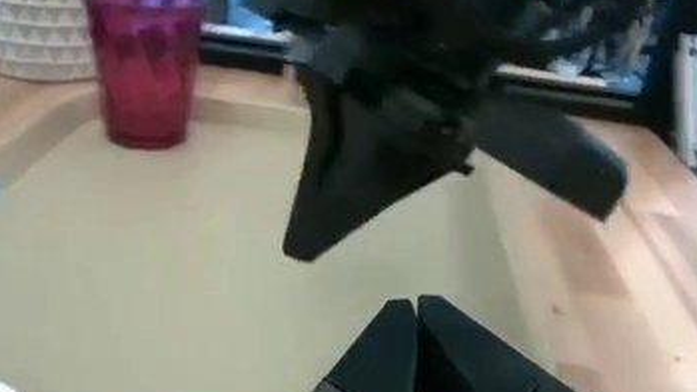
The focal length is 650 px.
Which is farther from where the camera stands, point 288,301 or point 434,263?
point 434,263

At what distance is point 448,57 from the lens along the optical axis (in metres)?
0.225

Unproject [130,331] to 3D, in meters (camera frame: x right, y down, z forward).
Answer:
(-0.110, 0.068, 0.325)

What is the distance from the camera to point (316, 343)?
337 mm

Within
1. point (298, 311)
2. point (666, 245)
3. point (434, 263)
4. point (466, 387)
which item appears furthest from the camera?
point (666, 245)

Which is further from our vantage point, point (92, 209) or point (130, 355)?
point (92, 209)

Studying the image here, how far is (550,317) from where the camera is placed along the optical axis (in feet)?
1.265

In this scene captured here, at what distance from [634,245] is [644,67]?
34.7cm

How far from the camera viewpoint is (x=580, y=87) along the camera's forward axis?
786mm

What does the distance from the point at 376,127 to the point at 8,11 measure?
0.490m

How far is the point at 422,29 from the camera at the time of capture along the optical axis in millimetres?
215

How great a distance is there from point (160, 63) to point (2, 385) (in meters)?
0.274

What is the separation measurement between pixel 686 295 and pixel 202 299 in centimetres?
31.5

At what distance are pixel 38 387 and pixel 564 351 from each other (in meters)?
0.268

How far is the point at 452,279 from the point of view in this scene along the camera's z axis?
1.339ft

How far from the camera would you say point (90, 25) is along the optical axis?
1.555 ft

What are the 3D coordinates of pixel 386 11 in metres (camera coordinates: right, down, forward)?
(0.012, -0.058, 0.204)

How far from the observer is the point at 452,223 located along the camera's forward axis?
0.476 m

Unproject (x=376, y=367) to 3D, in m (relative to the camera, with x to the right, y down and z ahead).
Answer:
(0.003, 0.021, 0.078)

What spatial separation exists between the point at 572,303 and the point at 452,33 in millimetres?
245

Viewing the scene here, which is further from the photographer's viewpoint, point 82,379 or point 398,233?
point 398,233

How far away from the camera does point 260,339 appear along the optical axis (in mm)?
334

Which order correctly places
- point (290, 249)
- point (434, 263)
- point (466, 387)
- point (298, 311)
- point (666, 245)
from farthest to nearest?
point (666, 245) → point (434, 263) → point (298, 311) → point (290, 249) → point (466, 387)
